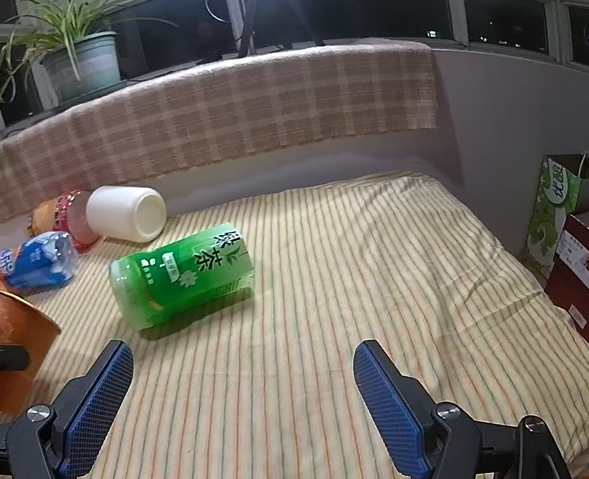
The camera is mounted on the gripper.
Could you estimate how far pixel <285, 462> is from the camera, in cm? 16.3 centimetres.
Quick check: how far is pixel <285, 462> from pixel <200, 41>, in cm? 120.4 centimetres.
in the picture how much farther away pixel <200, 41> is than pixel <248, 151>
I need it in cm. 54.5 centimetres.
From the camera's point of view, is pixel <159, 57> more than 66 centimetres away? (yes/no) Yes.
